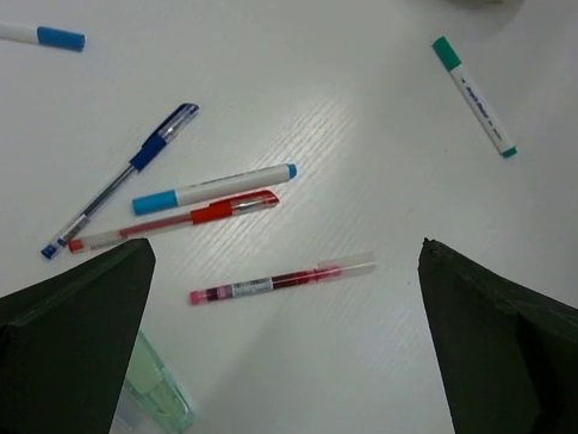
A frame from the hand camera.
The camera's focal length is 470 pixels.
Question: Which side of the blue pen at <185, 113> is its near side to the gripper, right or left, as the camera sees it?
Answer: right

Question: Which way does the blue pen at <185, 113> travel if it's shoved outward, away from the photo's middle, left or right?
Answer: left

